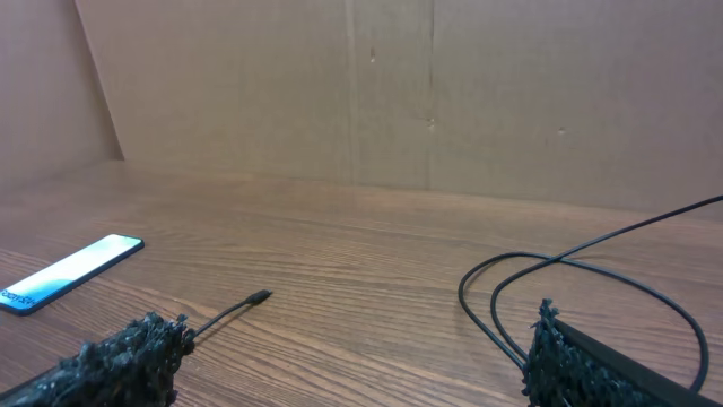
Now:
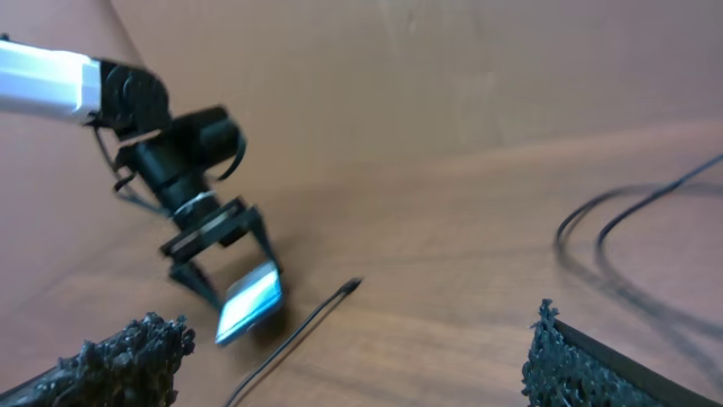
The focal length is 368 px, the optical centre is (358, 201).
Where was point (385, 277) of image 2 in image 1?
[297, 293]
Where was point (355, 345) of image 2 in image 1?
[252, 358]
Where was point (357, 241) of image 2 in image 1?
[275, 252]
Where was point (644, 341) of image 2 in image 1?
[514, 390]
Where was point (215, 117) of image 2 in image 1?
moved
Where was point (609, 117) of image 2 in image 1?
[521, 187]
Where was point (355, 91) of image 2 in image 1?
[305, 103]
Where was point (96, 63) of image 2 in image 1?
moved
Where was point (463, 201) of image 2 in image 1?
[385, 234]
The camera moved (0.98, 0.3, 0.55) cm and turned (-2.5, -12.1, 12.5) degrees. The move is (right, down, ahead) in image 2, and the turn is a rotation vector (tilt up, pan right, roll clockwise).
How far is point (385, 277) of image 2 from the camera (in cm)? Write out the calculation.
Match in image 1: (297, 293)
Lens distortion: small
Corrected for the turn = (297, 293) rotated by (2.5, 12.1, -12.5) degrees = (394, 278)
Disparity in x = 394 - 385 = 9 px, too small to triangulate
Depth by eye ≈ 41.5 cm
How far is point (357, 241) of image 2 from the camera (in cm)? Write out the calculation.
Match in image 1: (275, 252)
Lens distortion: small
Corrected for the turn = (275, 252) rotated by (2.5, 12.1, -12.5) degrees = (365, 243)
Disparity in x = 365 - 357 = 8 px, too small to triangulate
Depth by eye ≈ 50.4 cm
